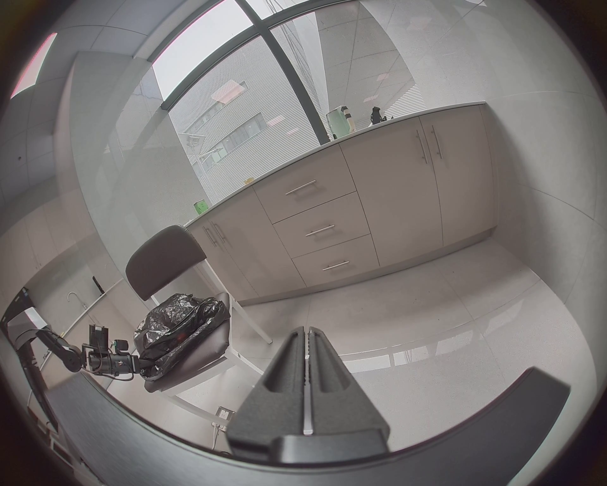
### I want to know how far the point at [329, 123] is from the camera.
About 87.0 centimetres.

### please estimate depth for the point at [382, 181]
The depth is 64.6 centimetres.

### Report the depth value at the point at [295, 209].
Roughly 78.1 centimetres from the viewpoint.

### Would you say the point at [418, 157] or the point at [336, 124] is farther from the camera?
Probably the point at [336, 124].

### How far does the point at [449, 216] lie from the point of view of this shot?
About 64.2 centimetres.

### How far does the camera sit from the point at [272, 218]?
The point at [272, 218] sits about 82.3 centimetres away.

